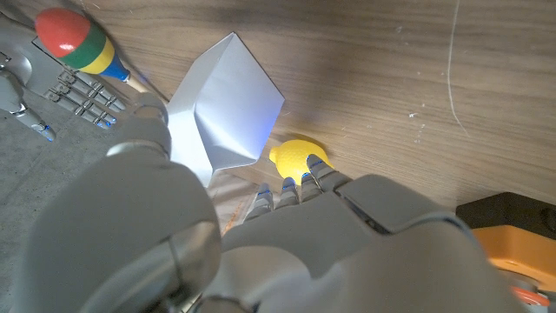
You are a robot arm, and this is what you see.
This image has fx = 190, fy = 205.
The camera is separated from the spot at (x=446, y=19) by 4 inches.
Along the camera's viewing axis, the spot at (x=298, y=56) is 6 inches out.
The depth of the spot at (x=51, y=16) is 8 inches.
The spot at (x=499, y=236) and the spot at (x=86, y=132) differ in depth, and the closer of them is the spot at (x=499, y=236).
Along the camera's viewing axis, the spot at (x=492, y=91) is 5 inches out.
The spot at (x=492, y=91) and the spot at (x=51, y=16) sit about 16 inches from each other.
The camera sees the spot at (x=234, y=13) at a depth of 6 inches.
